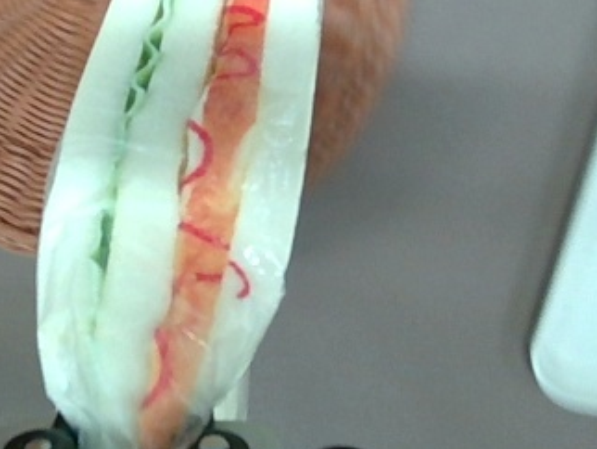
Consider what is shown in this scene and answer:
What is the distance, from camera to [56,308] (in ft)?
0.397

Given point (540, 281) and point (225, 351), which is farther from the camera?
point (540, 281)

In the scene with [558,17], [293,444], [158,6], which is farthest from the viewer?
[293,444]

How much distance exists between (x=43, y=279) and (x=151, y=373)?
2.5 centimetres

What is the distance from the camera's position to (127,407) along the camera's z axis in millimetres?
118

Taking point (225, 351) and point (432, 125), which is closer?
point (225, 351)

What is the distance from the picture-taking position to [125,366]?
11.9 centimetres

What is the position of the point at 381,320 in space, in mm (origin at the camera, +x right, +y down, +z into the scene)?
(46, 54, 435)

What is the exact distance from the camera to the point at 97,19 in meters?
0.352

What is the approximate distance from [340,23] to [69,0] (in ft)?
0.456

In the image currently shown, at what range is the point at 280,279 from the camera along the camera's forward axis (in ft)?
0.423

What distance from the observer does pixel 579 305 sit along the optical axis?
0.426 m

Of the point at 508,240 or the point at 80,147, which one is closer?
the point at 80,147

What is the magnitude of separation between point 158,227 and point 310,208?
11.21 inches

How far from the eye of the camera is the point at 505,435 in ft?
1.522

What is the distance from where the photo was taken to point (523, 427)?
462 mm

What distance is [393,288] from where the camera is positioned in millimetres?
426

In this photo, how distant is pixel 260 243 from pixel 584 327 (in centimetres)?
34.9

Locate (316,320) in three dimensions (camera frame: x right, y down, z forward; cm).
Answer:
(0.9, 5.5, 43.5)

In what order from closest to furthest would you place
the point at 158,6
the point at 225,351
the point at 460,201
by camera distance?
the point at 225,351
the point at 158,6
the point at 460,201

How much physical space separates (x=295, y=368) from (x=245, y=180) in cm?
33.1

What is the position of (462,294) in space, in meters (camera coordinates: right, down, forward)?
(0.091, 0.038, 0.427)
